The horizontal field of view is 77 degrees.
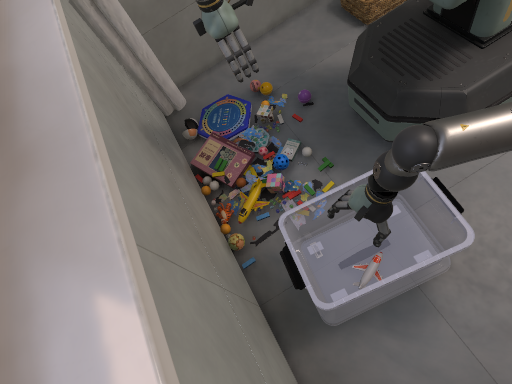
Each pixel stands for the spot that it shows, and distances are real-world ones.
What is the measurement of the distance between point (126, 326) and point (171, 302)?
21.7cm

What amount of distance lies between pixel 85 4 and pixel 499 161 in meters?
1.476

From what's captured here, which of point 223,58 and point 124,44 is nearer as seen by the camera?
point 124,44

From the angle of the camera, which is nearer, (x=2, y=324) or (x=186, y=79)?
(x=2, y=324)

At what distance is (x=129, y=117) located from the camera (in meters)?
0.924

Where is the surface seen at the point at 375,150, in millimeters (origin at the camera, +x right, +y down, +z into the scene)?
(448, -155, 1209)

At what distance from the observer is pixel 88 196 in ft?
1.188

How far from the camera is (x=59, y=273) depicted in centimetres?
32.5

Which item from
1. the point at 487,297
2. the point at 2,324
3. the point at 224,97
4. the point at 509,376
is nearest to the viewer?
the point at 2,324

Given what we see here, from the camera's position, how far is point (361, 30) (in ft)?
4.934

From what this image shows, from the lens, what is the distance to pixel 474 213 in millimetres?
1013

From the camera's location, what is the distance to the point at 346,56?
1459mm

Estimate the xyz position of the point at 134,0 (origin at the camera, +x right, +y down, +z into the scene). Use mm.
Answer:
(-493, -778, 1310)

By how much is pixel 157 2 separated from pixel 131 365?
4.829 ft

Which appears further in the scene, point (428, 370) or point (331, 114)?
point (331, 114)

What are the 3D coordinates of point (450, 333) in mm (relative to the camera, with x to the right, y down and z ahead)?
(539, 392, 894)

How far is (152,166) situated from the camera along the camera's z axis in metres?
0.846

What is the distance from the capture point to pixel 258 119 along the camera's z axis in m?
1.442

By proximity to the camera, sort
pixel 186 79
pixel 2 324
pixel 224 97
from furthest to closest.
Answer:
1. pixel 186 79
2. pixel 224 97
3. pixel 2 324

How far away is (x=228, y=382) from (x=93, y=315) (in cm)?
30.8

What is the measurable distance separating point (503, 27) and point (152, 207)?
44.01 inches

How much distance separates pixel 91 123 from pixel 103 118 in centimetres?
29.8

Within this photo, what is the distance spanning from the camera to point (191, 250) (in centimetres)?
73.6
